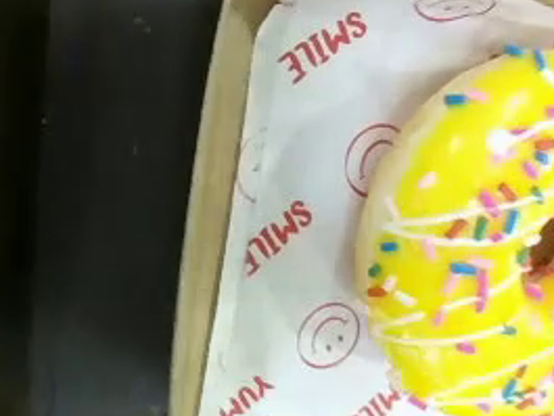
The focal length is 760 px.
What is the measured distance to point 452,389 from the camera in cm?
16.2

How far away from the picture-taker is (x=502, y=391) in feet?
0.54

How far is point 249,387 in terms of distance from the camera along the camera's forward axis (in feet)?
0.57

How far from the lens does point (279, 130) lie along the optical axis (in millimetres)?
150

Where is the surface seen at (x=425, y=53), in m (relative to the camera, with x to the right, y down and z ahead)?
(0.030, -0.031, 0.147)

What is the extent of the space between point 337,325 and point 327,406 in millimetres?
24

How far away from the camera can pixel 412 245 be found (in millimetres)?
149

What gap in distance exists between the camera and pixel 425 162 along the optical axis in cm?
14.4

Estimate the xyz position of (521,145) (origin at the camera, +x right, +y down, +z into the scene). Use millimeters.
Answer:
(46, -12, 138)

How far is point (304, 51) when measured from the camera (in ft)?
0.47

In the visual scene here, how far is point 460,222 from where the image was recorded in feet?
0.47

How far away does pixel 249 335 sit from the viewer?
0.17m

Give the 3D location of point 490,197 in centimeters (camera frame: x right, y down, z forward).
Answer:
(4.0, -0.2, 13.7)
